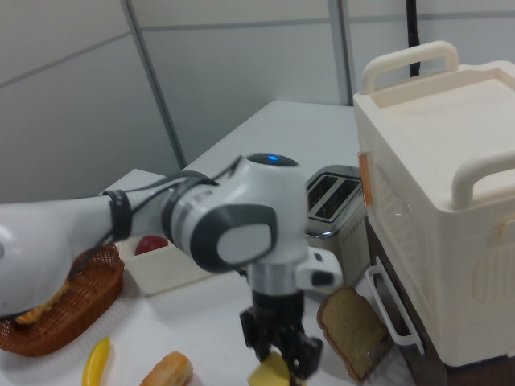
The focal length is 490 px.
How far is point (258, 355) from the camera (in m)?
0.746
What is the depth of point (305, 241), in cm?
64.8
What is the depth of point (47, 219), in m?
0.484
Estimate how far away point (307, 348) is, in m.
0.664
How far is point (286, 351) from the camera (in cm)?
69.0
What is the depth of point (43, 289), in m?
0.469
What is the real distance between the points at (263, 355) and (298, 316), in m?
0.117
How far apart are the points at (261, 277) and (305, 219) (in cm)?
9.5
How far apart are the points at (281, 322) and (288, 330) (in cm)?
2.8
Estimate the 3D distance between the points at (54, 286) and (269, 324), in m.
0.299
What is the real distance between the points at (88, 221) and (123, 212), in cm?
4.9
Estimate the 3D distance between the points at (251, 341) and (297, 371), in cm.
8.9
